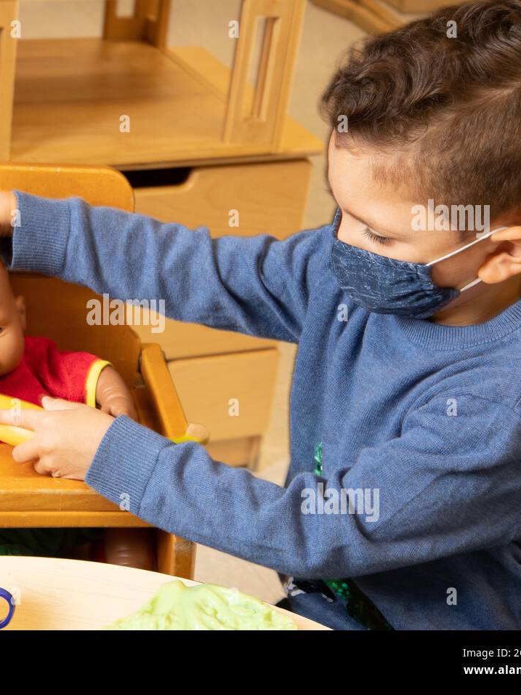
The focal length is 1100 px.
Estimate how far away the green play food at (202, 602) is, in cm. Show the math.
Opposite edges: (108, 627), (297, 626)
Real span: about 14.7 cm
Span in pixels = sqrt((297 - 108)^2 + (627 - 626)^2) = 189 px
Distance = focal length * real span / span in pixels = 1100 * 14.7 / 189 = 85.6 cm
